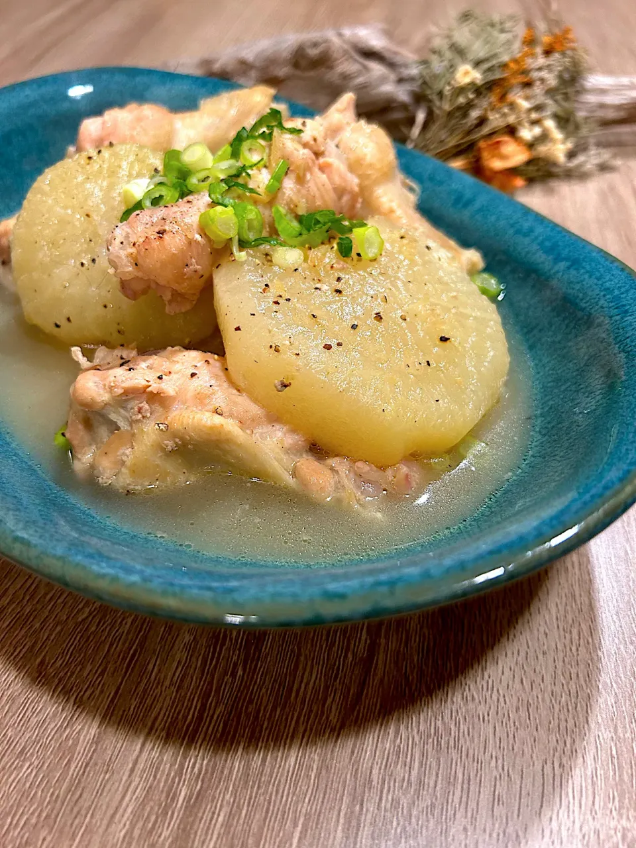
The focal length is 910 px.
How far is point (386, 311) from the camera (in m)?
0.22
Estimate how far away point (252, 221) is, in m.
0.23
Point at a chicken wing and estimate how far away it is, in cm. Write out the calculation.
Position in the image: (203, 432)
Edge pixels: (73, 396), (417, 490)
Size in pixels = √((417 − 73)² + (490 − 396)²) = 357 px
Actual size ≈ 8.6 cm
Distance from the camera = focal length × actual size / size in pixels = 910 × 8.6 / 357 = 21.9 cm
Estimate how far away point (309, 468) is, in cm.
21.5
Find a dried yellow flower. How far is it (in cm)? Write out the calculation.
Position in the image: (502, 153)
Edge pixels: (477, 154), (530, 153)
Size in pixels = √((530 − 477)² + (154 − 153)²) = 53 px
Actual size ≈ 2.2 cm
Distance from the camera = focal length × actual size / size in pixels = 910 × 2.2 / 53 = 37.8 cm
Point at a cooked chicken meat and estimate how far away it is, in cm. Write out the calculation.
Position in the image: (307, 185)
Edge pixels: (111, 265), (396, 160)
Size in pixels = √((396 − 111)² + (265 − 160)²) = 304 px
Actual size ≈ 7.9 cm
Distance from the camera = focal length × actual size / size in pixels = 910 × 7.9 / 304 = 23.6 cm
